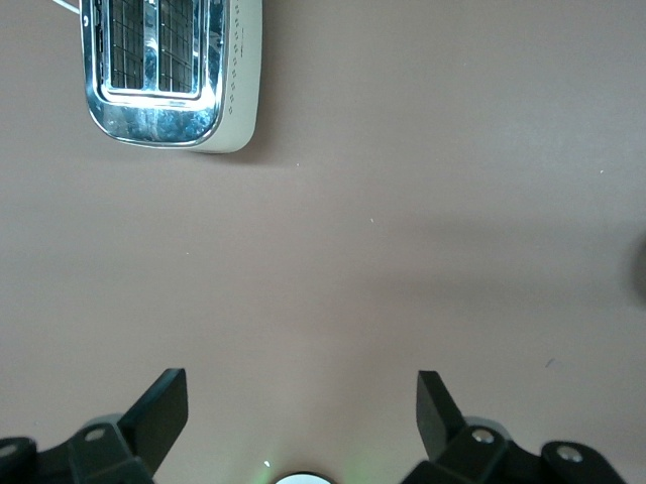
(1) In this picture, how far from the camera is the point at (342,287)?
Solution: 24.5in.
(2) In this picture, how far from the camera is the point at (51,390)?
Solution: 27.2in.
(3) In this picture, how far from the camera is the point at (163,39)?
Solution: 16.1in.
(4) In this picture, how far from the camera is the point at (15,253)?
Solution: 25.2in.
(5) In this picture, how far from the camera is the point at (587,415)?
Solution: 25.5in.
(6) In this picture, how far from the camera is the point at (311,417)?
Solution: 26.5in.
